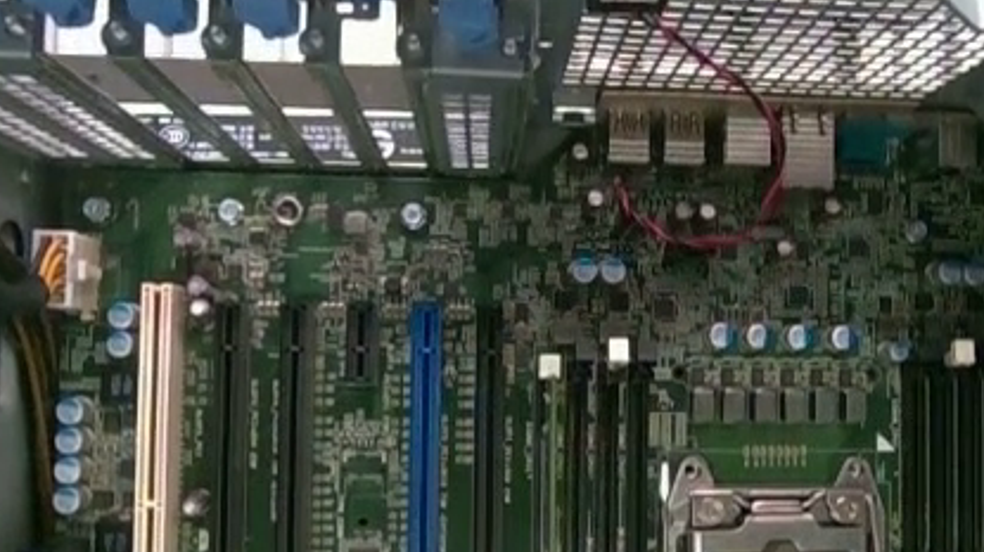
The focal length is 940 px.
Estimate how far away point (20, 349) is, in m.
0.283
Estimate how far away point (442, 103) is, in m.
0.224
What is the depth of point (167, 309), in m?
0.284
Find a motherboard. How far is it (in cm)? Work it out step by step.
Location: (416, 444)
Endpoints: (61, 523), (933, 448)
Apparent size = sqrt((933 - 61)**2 + (523 - 448)**2) = 875 px
Physical size ~ 28.5 cm
Distance = focal length * physical size / apparent size = 940 * 28.5 / 875 = 30.6 cm
